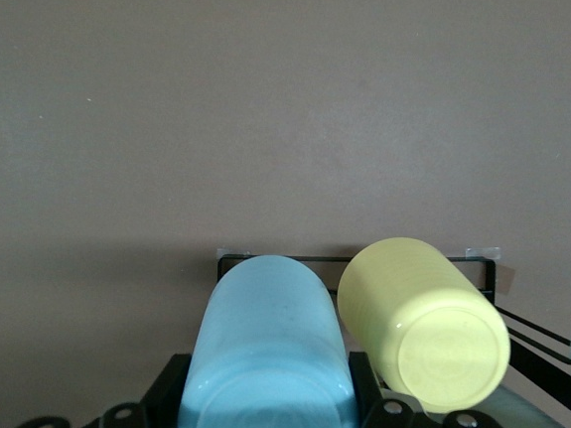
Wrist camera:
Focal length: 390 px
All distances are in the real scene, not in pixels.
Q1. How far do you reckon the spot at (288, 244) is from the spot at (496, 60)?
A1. 0.232 meters

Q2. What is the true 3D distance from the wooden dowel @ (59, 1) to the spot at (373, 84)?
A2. not found

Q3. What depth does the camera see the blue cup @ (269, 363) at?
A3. 0.118 meters

